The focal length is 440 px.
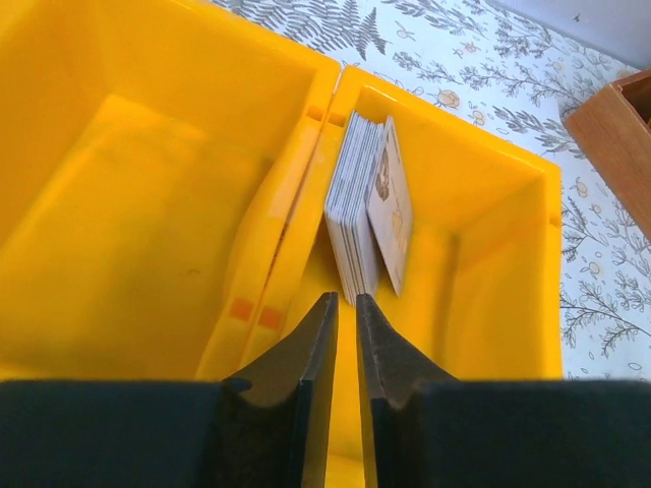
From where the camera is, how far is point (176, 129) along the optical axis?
248mm

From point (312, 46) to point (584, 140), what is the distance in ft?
0.76

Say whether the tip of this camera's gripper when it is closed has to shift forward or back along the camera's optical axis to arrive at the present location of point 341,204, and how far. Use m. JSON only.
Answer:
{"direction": "forward", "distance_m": 0.022}

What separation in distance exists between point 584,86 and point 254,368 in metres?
0.43

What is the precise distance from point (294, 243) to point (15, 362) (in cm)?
12.8

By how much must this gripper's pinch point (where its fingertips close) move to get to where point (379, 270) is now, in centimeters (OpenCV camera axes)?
(2.1, -0.6, 8.3)

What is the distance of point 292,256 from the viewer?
0.508ft

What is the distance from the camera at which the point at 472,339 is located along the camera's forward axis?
22.2cm

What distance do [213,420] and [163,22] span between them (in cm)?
21.2

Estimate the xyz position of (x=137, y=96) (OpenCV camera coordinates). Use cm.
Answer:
(-10.0, -7.9, 24.1)

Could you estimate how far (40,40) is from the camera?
179 millimetres

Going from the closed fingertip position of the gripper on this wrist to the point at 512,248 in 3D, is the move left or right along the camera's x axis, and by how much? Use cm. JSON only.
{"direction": "right", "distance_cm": 8.6}

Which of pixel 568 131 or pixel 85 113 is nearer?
pixel 85 113

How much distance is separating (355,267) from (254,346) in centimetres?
7.3

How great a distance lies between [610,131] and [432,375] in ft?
1.11

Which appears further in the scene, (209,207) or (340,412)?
(209,207)

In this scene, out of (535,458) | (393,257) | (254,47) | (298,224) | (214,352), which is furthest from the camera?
(393,257)

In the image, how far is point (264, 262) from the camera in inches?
5.94

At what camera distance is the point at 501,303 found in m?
0.21

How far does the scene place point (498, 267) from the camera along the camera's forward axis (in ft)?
0.73

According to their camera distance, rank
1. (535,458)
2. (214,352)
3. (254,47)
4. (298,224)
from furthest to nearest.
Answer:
(254,47) > (298,224) > (214,352) > (535,458)

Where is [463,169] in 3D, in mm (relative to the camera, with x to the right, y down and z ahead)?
(75, -40, 233)

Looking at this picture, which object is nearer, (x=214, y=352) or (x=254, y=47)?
(x=214, y=352)

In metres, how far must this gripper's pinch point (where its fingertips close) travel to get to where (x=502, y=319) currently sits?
0.10

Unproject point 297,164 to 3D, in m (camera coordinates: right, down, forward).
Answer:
(-0.011, -0.031, 0.173)

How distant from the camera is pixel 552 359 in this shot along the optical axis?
0.17 meters

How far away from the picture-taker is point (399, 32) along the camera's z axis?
34.6 centimetres
